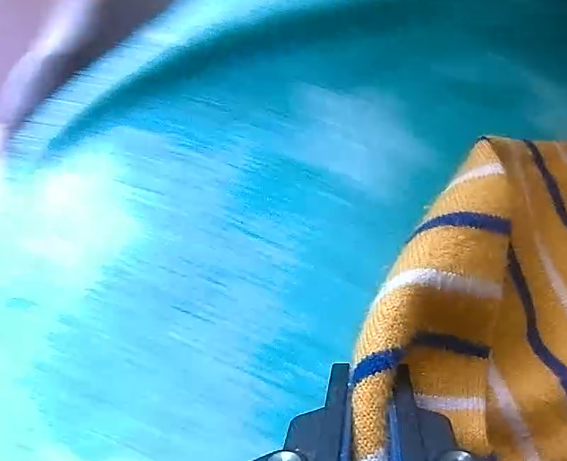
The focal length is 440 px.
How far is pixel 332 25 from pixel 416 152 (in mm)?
74

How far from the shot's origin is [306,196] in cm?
16.2

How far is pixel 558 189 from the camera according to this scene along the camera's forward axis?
160 millimetres

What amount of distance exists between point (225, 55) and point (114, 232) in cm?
9.0

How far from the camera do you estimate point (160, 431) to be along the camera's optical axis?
12.7cm

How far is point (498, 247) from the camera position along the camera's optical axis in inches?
4.54

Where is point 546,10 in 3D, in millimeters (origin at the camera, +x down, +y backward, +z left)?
(-151, -223, -164)

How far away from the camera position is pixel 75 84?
18.5 centimetres

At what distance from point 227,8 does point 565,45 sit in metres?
0.200

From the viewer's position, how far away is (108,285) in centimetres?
14.6

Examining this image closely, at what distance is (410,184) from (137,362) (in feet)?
0.396

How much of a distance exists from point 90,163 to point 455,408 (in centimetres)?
15.9

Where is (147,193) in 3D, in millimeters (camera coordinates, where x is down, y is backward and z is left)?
(-14, -160, 52)

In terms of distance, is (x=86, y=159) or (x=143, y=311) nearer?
(x=143, y=311)

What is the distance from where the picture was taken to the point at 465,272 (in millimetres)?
112

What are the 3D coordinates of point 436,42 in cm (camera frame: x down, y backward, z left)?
(-9.6, -19.4, -7.2)

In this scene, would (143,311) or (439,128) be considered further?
(439,128)

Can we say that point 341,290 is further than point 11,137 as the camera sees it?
No

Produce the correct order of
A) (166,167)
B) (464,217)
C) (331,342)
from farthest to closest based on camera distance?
(166,167), (331,342), (464,217)

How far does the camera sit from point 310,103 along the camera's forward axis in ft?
0.581

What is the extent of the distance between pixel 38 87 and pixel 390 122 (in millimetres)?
396

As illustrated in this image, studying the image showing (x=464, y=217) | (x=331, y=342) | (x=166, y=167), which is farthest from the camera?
(x=166, y=167)

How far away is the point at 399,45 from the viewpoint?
19.1 centimetres
